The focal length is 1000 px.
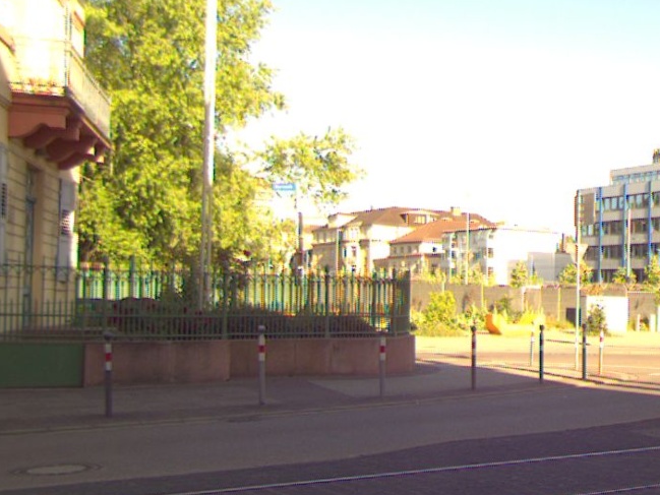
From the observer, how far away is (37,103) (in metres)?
17.8

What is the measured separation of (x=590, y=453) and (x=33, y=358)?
9.66 m

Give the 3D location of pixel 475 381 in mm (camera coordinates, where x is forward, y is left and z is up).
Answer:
(16118, -2364, -2096)

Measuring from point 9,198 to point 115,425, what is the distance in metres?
7.99

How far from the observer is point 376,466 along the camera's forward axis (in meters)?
8.24

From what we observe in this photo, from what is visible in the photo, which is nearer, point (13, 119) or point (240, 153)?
point (13, 119)

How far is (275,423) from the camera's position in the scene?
11.4 meters

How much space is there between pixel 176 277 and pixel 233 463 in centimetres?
1121

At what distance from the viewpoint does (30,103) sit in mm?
17766

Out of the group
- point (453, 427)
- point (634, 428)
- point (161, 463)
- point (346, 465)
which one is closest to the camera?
point (346, 465)

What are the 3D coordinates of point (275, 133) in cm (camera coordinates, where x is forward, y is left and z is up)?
(6004, 291, 630)

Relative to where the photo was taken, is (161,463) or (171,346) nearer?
(161,463)

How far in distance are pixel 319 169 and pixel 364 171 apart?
2709 millimetres

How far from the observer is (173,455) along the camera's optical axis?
921 centimetres

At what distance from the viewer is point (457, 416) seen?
11764mm

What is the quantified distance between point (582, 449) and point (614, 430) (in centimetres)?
129

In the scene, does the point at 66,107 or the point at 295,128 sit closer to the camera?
the point at 66,107

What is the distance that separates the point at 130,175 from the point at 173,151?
387cm

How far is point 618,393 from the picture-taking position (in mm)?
14014

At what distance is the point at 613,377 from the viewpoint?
55.1 feet

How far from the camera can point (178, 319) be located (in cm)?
1689

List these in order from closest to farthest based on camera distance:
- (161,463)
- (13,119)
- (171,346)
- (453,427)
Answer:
(161,463), (453,427), (171,346), (13,119)

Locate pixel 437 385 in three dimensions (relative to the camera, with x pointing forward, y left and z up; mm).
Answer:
(15460, -1687, -2066)
